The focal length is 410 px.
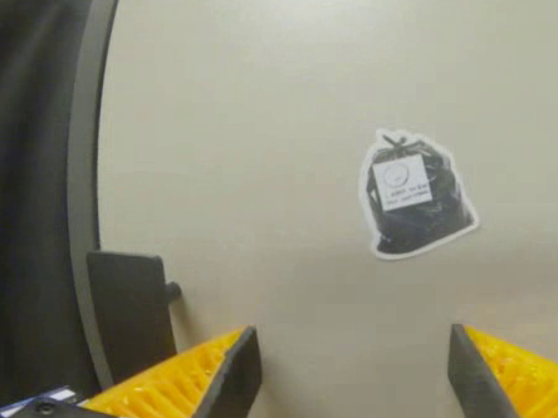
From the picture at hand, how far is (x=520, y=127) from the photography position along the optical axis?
0.465 ft

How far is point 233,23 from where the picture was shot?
0.185m

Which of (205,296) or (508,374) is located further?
(205,296)

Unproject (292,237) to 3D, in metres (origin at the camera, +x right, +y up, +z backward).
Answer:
(0.005, -0.014, -0.170)

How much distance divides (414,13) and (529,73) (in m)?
0.061

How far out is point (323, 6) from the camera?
0.560 feet

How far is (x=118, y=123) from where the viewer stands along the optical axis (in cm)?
20.4

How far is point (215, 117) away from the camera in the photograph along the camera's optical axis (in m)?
0.184

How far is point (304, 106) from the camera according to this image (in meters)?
0.171

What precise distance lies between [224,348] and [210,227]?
6.3 centimetres

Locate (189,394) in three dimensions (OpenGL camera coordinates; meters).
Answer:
(-0.029, -0.062, -0.107)

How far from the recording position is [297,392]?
16.8 centimetres

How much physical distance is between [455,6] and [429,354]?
17.5 centimetres

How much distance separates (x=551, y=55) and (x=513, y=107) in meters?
0.036

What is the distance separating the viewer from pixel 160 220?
0.192 m

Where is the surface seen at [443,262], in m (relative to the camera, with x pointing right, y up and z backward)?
(0.063, -0.025, -0.150)

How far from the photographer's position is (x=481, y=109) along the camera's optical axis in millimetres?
147

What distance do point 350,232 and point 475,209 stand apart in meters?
0.051

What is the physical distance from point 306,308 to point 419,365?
54 mm

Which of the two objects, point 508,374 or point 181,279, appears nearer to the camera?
point 508,374
